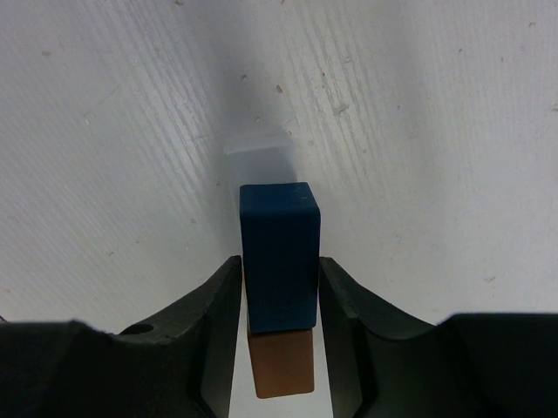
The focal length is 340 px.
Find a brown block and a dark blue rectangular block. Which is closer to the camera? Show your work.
Brown block: pixel (282, 356), depth ≈ 15.4 cm
Dark blue rectangular block: pixel (280, 213), depth ≈ 12.6 cm
Comparison: 12.6 < 15.4
Closer: dark blue rectangular block
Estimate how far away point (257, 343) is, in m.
0.150
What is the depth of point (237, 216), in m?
0.170
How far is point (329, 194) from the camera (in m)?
0.169
